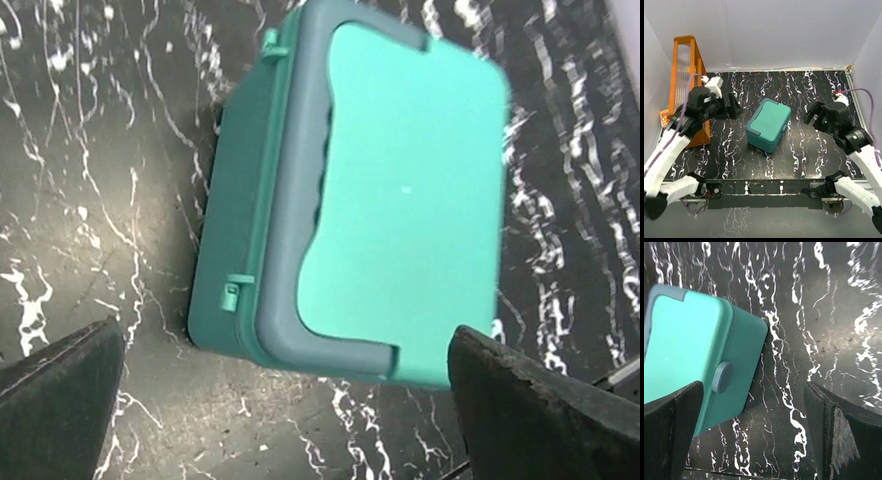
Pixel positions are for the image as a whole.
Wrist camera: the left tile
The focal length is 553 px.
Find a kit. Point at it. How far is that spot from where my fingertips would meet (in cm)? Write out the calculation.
Where the fingertips would meet: pixel (282, 333), depth ≈ 14.9 cm
Kit: pixel (397, 190), depth ≈ 30.6 cm
Forward = object depth − fingertip depth = 30.6 − 14.9 = 15.7 cm
Right of the fingertips ≈ 6.2 cm
Down from the fingertips ≈ -6.0 cm
Total distance = √(forward² + right² + down²) = √(15.7² + 6.2² + (-6.0)²) = 17.9 cm
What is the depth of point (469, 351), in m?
0.129
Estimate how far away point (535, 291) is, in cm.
55.6
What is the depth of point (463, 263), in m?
0.321
